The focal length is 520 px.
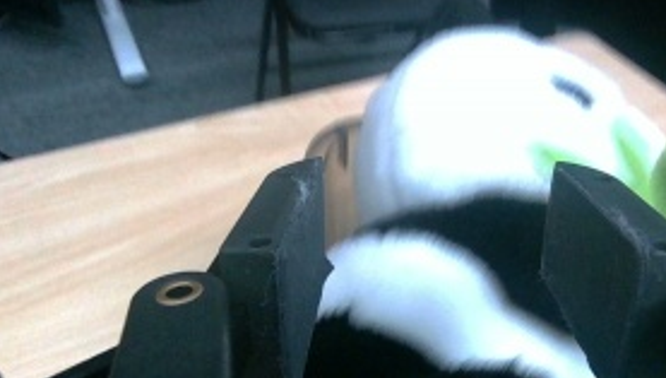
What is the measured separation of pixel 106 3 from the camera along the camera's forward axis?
5.362 feet

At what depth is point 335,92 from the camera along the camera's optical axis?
501 mm

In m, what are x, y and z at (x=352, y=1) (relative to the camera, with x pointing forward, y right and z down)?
(1.034, 0.041, -0.373)

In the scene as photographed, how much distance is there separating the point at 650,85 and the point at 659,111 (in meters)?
0.051

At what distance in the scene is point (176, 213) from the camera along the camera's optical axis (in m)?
0.393

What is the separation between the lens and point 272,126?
18.27 inches

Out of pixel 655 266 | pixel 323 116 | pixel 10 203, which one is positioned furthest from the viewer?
pixel 323 116

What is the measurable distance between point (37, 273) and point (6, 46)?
59.47 inches

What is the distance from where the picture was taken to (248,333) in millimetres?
77

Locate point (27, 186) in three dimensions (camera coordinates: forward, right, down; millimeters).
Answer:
(405, -222, -2)

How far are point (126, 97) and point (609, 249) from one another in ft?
4.990

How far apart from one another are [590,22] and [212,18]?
117.9cm

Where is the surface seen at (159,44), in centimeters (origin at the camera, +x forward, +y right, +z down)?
(163.6, -51.9, -43.9)

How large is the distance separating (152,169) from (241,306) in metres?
0.370

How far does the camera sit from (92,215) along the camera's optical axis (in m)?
0.389

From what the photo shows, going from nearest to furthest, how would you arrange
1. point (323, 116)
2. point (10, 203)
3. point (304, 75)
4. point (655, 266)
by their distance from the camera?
point (655, 266) < point (10, 203) < point (323, 116) < point (304, 75)

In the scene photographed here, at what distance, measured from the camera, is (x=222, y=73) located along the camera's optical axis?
1554 mm

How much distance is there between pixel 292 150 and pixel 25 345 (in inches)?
8.91

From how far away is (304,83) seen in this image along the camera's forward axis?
1500 millimetres

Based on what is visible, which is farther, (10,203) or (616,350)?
(10,203)

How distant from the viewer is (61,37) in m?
1.633

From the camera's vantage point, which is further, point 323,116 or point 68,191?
point 323,116
